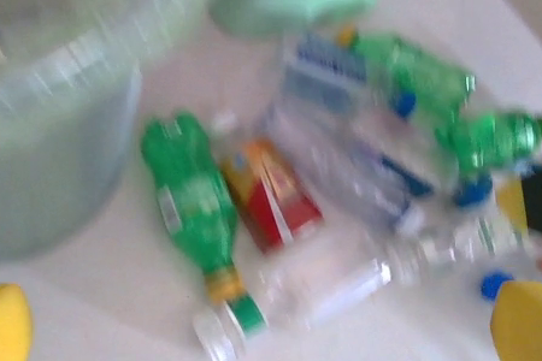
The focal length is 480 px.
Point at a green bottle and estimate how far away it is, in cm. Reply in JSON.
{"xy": [199, 213], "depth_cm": 37.8}
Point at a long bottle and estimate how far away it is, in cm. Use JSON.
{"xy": [330, 271], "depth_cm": 39.3}
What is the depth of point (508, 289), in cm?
8.9
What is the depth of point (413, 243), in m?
0.45
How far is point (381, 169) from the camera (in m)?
0.45
